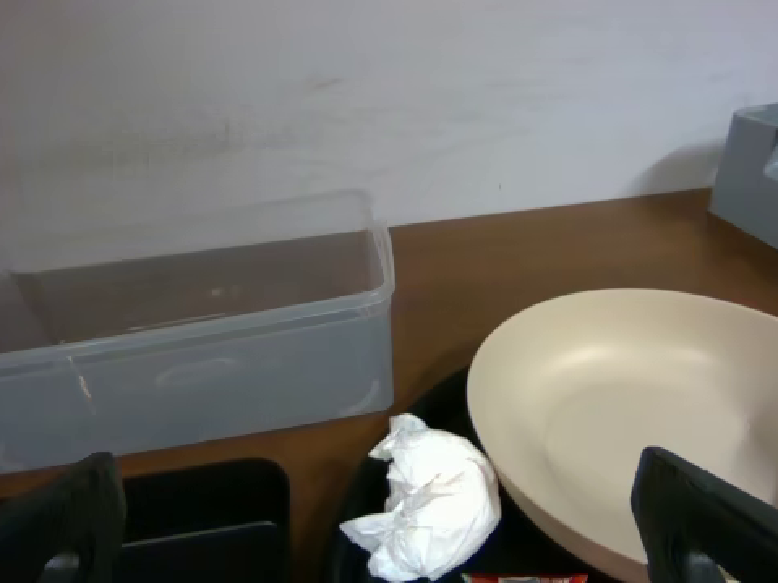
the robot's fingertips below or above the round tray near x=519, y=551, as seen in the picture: above
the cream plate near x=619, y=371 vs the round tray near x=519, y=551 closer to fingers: the round tray
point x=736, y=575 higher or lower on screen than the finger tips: lower
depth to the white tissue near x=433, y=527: 24.2 cm
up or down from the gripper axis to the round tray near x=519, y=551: down
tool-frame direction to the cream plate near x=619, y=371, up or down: down
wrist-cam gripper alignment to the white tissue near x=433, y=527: right 2.4 cm / down 13.1 cm
